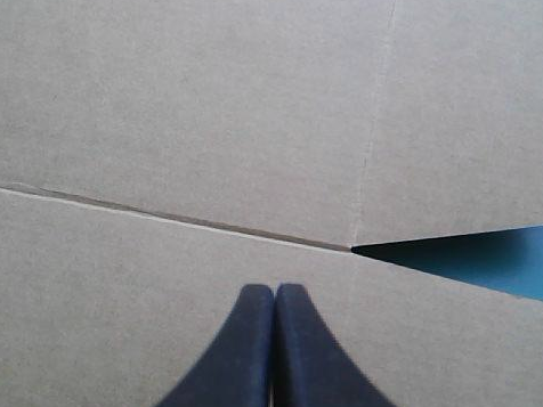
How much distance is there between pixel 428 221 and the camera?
0.820 ft

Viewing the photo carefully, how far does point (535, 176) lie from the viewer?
0.256m

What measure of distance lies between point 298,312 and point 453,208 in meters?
0.167

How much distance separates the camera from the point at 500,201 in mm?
252

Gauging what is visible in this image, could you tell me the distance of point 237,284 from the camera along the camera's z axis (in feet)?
0.801

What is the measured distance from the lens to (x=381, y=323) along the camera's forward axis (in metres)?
0.238

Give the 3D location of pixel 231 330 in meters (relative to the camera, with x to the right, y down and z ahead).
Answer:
(-0.007, 0.022, 0.097)

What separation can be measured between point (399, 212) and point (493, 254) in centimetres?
5.0

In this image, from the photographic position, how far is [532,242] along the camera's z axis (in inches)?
10.47

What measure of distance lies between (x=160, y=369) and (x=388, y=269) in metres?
0.104

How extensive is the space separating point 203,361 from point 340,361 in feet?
0.069

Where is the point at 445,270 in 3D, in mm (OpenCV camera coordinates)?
(79, 30, 258)

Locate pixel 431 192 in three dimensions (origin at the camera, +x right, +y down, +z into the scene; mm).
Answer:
(72, -5, 254)

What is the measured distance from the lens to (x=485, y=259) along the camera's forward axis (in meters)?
0.261

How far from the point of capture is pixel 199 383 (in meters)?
0.081

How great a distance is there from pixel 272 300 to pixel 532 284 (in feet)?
0.618

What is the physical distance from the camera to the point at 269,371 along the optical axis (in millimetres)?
99
